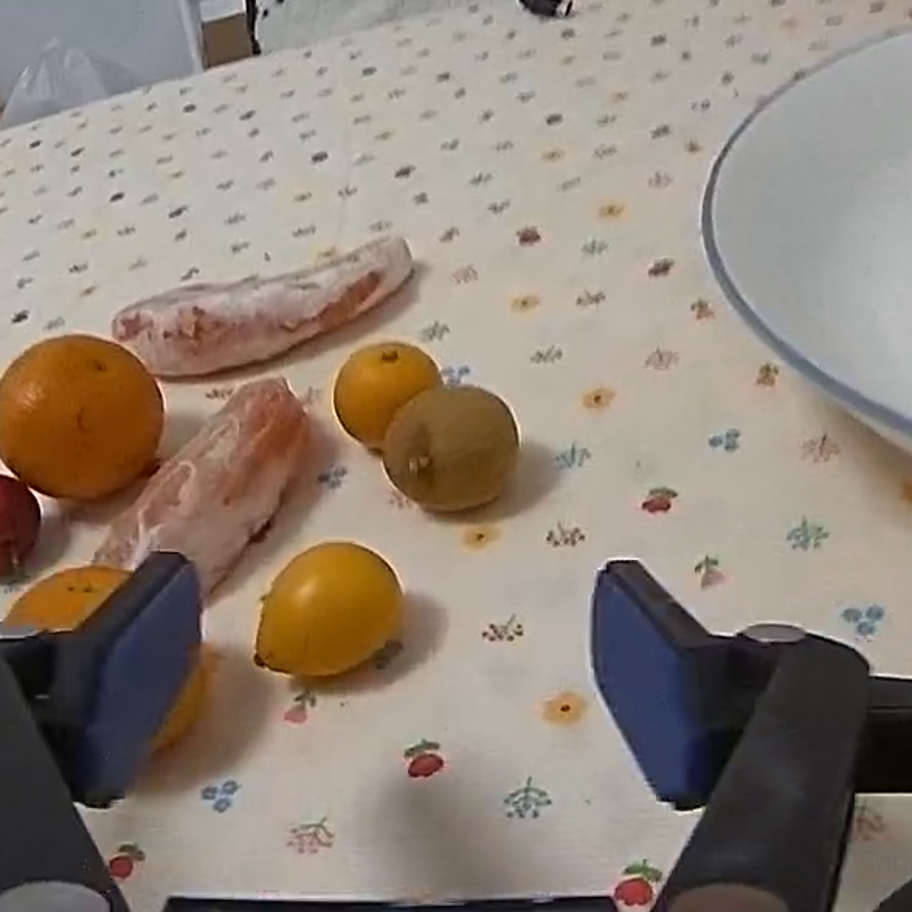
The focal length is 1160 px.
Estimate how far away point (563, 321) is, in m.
0.29
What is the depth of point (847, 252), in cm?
25.6
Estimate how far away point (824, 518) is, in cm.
20.8
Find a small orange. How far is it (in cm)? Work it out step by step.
Pixel: (78, 414)
Endpoints: (76, 335), (76, 500)
Size in the image = 500 - 335 = 165 px
Actual size ~ 3.9 cm
Distance = focal length * actual size / size in the image = 1160 * 3.9 / 165 = 27.4 cm
